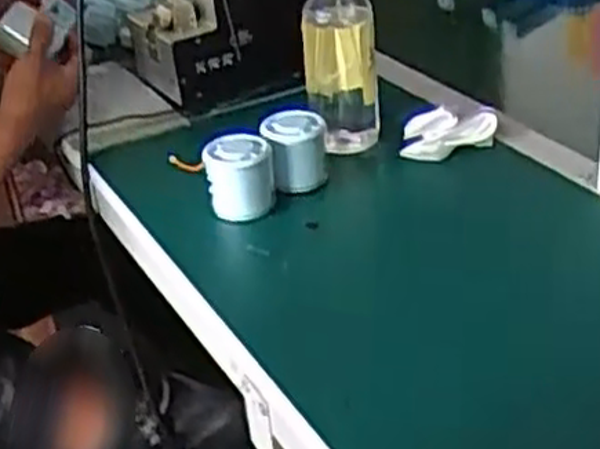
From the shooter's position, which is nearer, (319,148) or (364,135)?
(319,148)

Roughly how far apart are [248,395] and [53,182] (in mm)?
1715

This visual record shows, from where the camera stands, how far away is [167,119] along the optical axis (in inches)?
39.21

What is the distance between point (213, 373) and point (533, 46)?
663mm

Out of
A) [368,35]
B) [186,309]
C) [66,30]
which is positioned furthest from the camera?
[66,30]

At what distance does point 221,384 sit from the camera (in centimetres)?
110.2

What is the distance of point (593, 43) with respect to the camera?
1245 mm

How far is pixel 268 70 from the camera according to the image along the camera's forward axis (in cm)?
101.7

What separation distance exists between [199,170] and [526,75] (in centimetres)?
64.2

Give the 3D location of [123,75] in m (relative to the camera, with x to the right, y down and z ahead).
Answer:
(-0.213, -0.182, 1.142)

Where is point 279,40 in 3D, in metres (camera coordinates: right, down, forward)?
(-0.022, -0.198, 1.003)

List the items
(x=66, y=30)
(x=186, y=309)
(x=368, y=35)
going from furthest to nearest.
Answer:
(x=66, y=30) > (x=368, y=35) > (x=186, y=309)

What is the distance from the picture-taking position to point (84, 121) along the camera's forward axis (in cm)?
93.6

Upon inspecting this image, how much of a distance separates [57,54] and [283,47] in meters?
0.241

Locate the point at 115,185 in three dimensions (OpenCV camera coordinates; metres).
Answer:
(-0.172, -0.037, 0.882)

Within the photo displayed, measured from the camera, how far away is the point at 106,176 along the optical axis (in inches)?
35.47

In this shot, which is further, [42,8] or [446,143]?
[42,8]

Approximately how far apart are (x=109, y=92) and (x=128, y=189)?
32.6cm

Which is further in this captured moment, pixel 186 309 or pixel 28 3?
pixel 28 3

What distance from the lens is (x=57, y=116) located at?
0.969 m

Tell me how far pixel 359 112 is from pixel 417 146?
7.1cm

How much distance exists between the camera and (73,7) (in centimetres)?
102.9

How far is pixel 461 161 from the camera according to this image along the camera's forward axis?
33.87 inches
